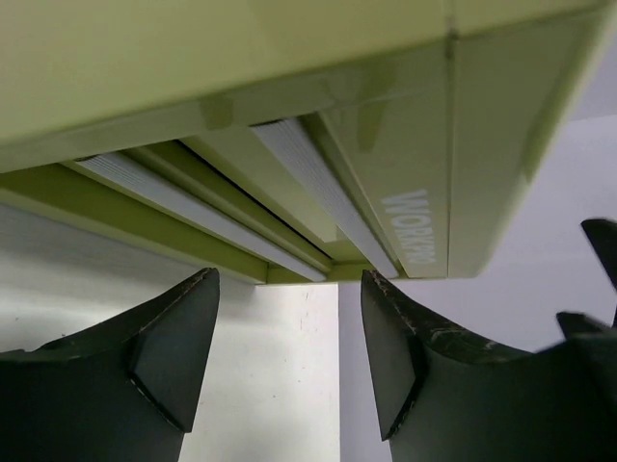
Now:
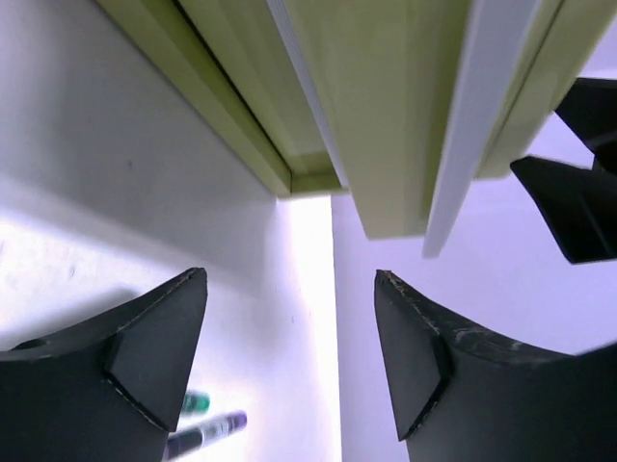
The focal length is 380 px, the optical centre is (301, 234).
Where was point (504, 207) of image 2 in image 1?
[510, 258]
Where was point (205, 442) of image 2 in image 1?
out of view
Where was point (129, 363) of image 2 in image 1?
on the gripper
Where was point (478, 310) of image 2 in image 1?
hidden
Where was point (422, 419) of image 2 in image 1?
on the gripper
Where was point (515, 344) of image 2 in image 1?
on the gripper
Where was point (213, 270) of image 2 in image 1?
hidden
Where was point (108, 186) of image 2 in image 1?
hidden
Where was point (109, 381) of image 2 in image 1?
on the gripper
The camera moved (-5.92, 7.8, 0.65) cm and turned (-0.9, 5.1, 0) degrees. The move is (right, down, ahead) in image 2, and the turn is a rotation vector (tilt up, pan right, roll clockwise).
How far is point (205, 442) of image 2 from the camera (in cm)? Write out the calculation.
Same point in image 1: out of view, so can't triangulate
Estimated depth: about 19.6 cm
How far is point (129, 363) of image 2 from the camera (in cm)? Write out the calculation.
Same point in image 1: it moves with the camera, so can't triangulate
Estimated depth: about 8.6 cm
